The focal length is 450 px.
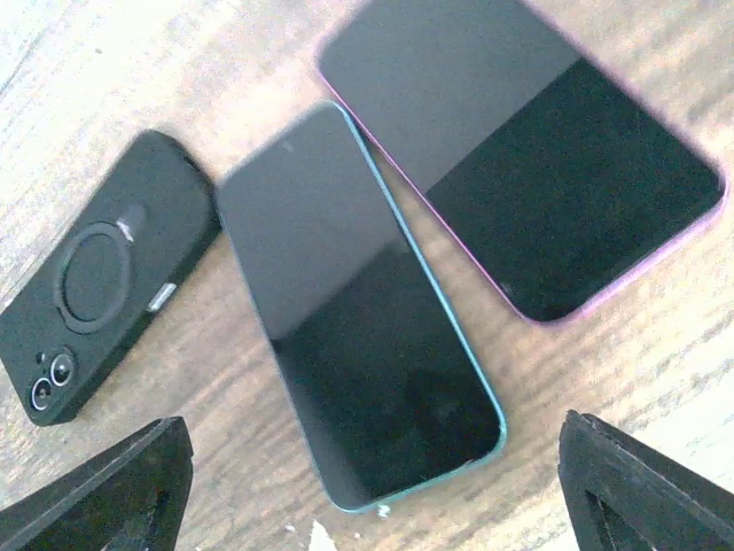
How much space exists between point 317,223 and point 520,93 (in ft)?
0.286

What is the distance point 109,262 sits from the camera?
0.718 ft

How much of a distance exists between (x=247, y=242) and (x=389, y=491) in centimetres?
11.2

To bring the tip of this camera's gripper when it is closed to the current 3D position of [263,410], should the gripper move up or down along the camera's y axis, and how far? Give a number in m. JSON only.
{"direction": "down", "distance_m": 0.019}

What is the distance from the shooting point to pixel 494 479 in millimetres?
147

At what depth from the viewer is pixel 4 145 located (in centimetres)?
29.6

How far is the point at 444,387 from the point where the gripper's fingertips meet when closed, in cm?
6.0

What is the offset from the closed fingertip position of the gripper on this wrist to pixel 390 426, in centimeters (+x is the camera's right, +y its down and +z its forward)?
(0.6, 1.6, 6.1)

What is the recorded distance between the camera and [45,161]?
0.274m

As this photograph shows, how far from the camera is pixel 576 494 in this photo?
0.083 m

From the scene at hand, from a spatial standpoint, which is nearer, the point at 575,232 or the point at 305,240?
the point at 575,232

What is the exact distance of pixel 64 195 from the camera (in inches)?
10.27

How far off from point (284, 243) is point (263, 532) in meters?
0.115

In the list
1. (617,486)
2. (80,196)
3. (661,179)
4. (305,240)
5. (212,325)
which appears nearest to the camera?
(617,486)

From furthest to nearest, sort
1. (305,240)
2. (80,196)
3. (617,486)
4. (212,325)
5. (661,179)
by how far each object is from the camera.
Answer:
(80,196)
(212,325)
(305,240)
(661,179)
(617,486)

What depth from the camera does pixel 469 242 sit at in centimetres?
15.4

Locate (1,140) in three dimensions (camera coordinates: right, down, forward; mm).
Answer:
(-247, -93, 297)

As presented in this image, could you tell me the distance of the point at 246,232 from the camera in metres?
0.191

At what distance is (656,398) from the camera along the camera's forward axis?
0.132m

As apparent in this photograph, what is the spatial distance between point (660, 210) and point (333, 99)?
13.3 cm

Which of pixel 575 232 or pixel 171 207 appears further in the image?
pixel 171 207

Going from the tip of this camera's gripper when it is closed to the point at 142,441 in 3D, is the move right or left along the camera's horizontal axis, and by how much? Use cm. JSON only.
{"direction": "left", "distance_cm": 4.2}

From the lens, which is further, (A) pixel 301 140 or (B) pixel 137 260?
(B) pixel 137 260

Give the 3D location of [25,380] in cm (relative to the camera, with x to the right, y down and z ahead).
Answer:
(-17.9, 5.2, 22.9)

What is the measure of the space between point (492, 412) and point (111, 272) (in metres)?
0.187

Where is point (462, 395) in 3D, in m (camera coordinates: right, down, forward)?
(0.030, 0.038, 0.148)

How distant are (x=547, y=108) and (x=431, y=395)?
104 mm
